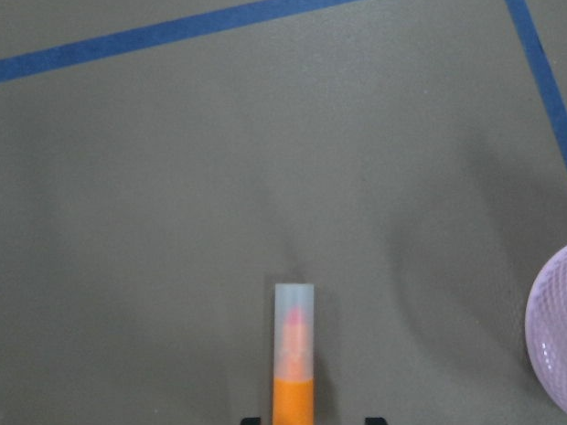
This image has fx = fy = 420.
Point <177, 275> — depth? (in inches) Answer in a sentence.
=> The distance between the lens and point <177, 275> is 7.0 inches.
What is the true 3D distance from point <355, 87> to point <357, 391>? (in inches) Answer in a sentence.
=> A straight line from point <355, 87> to point <357, 391> would be 5.2 inches long.
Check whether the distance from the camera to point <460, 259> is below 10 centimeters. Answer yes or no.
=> No.
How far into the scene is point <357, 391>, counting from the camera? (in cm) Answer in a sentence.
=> The distance from the camera to point <357, 391> is 17.6 centimeters.
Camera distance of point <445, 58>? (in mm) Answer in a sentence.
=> The distance between the lens and point <445, 58> is 198 millimeters.
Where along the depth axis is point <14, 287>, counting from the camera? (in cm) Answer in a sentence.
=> The camera sees point <14, 287> at a depth of 17.2 centimeters.
